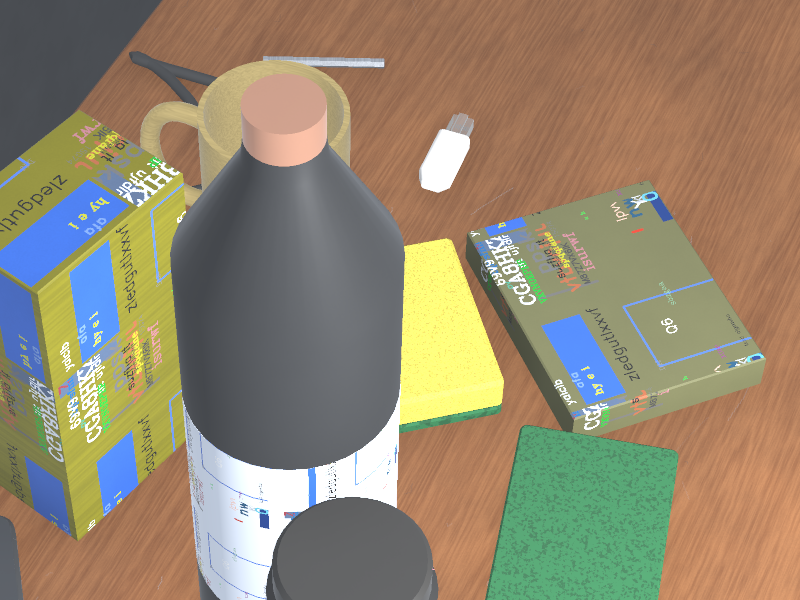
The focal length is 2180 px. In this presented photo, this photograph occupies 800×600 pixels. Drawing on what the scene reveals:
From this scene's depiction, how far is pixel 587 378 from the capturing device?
1050mm

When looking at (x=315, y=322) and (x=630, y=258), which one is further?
(x=630, y=258)

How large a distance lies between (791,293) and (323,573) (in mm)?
384

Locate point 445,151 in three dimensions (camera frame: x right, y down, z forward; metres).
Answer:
(0.024, -0.079, 1.159)

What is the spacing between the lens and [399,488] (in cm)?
103.1

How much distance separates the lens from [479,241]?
1.106 metres

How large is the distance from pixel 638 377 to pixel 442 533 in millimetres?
124

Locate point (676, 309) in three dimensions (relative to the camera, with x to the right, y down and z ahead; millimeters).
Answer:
(137, 5, 1079)

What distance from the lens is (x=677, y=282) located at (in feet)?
3.579

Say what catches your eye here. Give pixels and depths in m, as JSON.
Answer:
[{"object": "bottle", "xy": [284, 337], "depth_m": 0.786}]

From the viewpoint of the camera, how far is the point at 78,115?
0.937 meters

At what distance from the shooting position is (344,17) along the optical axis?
1.242 meters

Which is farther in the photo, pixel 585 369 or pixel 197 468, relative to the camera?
pixel 585 369

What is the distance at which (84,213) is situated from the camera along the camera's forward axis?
90.1cm

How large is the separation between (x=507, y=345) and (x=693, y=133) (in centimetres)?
18.5

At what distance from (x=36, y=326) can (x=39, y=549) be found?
6.09 inches

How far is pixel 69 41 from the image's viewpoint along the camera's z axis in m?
1.955

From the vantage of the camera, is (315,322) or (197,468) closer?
(315,322)
